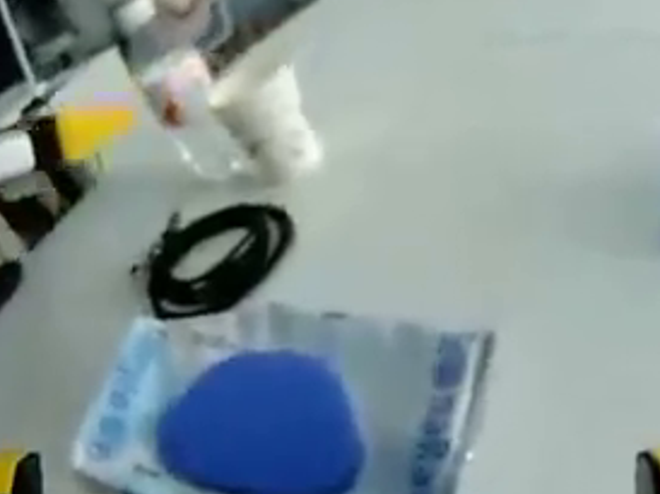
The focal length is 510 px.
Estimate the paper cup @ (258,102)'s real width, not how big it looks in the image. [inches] about 2.2 inches
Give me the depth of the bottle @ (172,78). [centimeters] about 38.7 centimeters
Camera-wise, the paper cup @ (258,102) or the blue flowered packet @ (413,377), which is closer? the blue flowered packet
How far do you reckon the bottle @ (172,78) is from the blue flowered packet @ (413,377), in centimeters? about 30.9 centimeters
